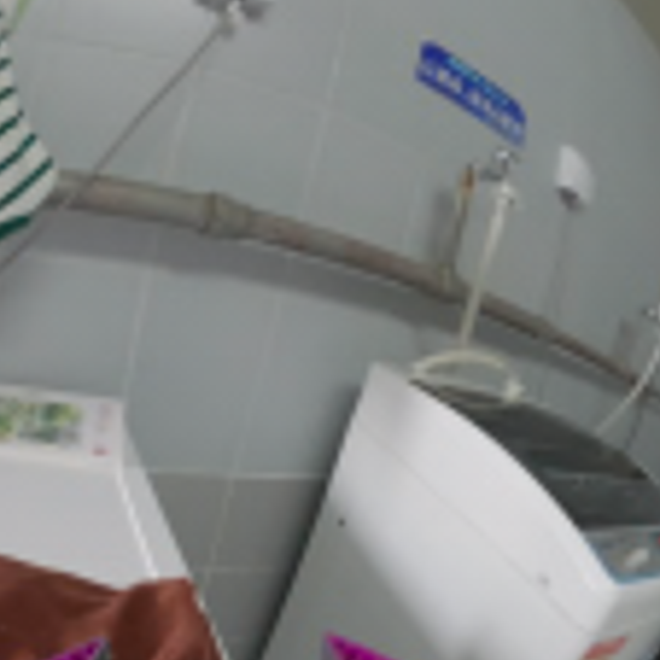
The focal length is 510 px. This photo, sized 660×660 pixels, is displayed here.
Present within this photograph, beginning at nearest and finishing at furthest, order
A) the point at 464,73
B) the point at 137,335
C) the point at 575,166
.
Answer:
the point at 137,335
the point at 464,73
the point at 575,166

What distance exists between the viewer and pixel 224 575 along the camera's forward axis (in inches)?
32.21

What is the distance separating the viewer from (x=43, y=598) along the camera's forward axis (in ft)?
0.739

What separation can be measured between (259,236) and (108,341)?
24.2 centimetres

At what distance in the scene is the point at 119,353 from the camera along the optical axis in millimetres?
643

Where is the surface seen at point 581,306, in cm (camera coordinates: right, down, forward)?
(65.4, -9.5, 120.1)

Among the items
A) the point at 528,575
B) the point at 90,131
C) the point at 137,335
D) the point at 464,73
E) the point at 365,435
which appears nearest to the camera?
the point at 528,575

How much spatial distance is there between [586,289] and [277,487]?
36.91 inches

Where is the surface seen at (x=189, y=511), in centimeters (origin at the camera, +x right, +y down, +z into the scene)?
(-21.8, 28.4, 75.0)

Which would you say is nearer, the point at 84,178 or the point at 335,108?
the point at 84,178

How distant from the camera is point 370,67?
753mm

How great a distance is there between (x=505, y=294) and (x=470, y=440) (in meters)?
0.544

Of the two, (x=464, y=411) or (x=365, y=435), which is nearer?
(x=464, y=411)

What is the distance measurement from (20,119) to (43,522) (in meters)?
0.402

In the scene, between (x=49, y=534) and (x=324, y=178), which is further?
(x=324, y=178)

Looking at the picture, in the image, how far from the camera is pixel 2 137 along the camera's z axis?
0.403 m

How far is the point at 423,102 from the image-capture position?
2.693ft

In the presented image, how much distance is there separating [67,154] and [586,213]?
1.141m

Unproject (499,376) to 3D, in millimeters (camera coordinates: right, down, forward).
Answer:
(358, 80, 1030)

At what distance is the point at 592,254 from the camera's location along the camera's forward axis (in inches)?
46.92

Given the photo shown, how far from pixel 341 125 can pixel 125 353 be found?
0.469m

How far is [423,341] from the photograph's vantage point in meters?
0.920

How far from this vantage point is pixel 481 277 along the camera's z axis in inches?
30.23
